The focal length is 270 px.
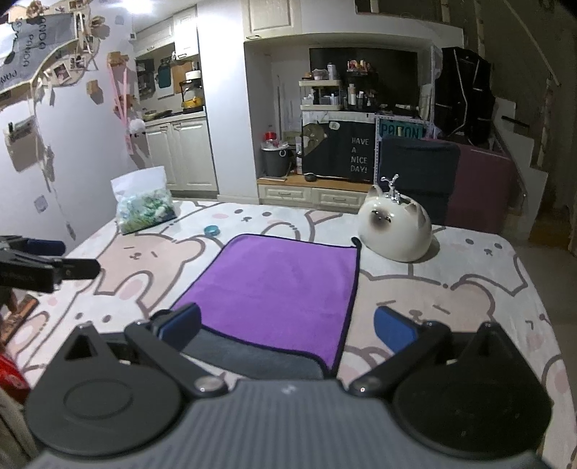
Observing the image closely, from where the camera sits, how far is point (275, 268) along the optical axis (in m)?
0.52

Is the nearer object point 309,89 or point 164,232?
point 164,232

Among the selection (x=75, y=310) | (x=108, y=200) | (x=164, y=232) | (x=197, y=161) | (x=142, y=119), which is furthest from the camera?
(x=197, y=161)

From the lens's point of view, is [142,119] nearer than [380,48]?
Yes

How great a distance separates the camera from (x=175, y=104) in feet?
8.59

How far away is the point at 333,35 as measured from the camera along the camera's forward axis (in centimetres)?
155.8

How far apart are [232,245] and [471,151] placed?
66.73 inches

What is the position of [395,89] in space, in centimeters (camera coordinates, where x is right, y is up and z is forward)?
(93.2, 135.2, 190.9)

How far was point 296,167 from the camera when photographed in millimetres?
2450

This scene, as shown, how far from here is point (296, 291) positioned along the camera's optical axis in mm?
464

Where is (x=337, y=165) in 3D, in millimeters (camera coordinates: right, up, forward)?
(418, 671, 2167)

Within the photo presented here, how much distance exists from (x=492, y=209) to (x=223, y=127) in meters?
2.33

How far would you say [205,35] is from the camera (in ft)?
5.56

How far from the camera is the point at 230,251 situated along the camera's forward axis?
57.5 centimetres

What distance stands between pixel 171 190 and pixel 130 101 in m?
1.93

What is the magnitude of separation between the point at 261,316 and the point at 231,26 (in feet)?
7.43

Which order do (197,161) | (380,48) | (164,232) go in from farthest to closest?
(197,161) > (380,48) > (164,232)

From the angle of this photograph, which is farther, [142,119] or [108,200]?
[142,119]

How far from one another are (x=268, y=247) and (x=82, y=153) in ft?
3.13

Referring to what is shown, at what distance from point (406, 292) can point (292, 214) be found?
37.1 cm

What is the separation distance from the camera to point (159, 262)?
562 mm

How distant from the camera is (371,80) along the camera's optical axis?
1.78 metres

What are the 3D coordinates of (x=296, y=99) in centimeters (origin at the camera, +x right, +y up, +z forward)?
(7.9, 139.8, 229.3)
